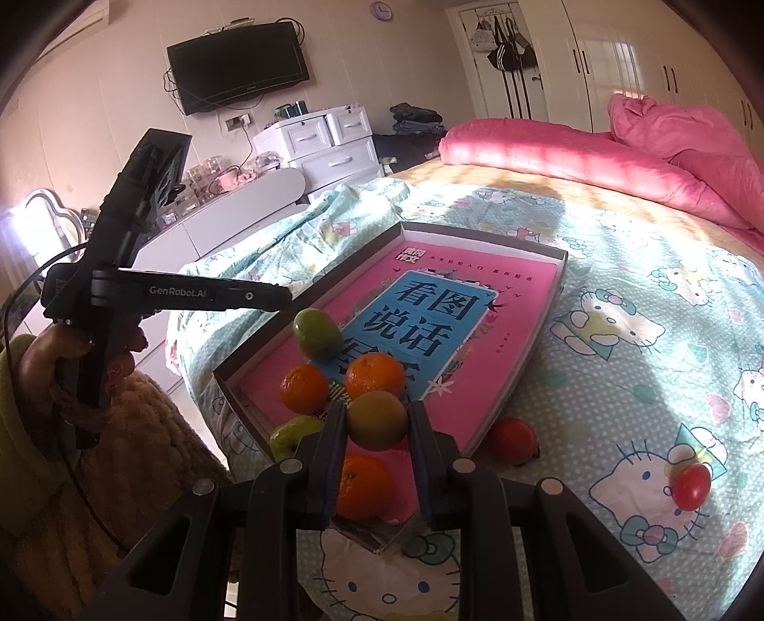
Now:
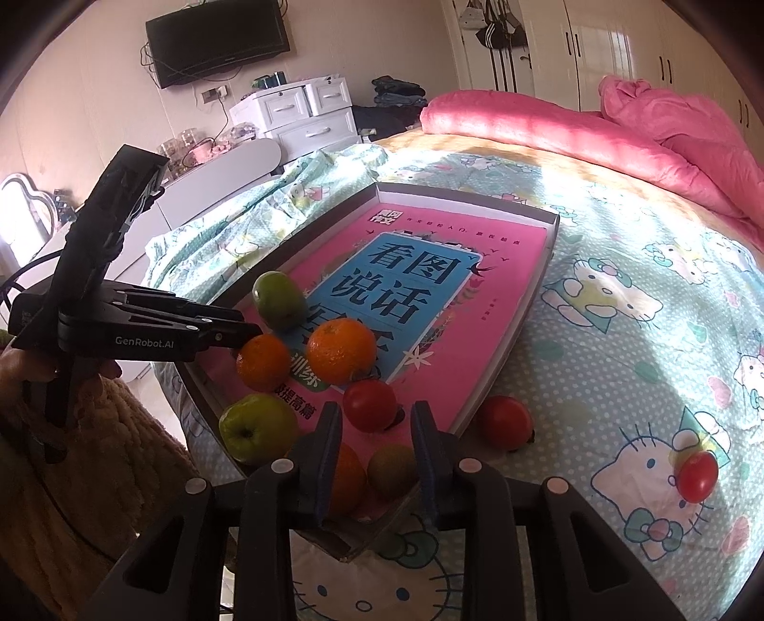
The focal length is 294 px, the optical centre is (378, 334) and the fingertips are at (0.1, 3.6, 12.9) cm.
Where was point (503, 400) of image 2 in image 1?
[512, 421]
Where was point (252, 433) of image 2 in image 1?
[297, 448]
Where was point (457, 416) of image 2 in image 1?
[472, 437]
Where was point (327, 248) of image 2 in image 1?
[357, 284]
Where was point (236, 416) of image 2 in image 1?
[287, 433]
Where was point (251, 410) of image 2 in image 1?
[300, 429]
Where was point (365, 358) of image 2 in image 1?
[395, 387]
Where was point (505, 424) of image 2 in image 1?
[512, 441]
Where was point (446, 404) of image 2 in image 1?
[464, 427]
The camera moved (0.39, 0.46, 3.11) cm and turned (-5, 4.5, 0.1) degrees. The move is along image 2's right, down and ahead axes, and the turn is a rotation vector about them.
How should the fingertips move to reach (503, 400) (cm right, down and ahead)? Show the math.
In image 1: (512, 421)
Lens distortion: too large to triangulate
Estimated depth ≈ 13.7 cm
Right of the camera ≈ 6.3 cm
Down from the camera ≈ 3.3 cm
From the fingertips = (right, down, depth) - fingertips = (6.3, 3.3, 13.7) - (0.1, 3.6, 12.9) = (6.2, -0.3, 0.8) cm
Would closing now pinch that exact spot? no
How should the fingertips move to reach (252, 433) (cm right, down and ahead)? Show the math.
In image 1: (297, 448)
Lens distortion: too large to triangulate
Estimated depth ≈ 12.6 cm
Right of the camera ≈ -6.1 cm
Down from the camera ≈ 4.7 cm
From the fingertips = (right, down, depth) - fingertips = (-6.1, 4.7, 12.6) - (0.1, 3.6, 12.9) = (-6.2, 1.1, -0.3) cm
Would closing now pinch that exact spot? no
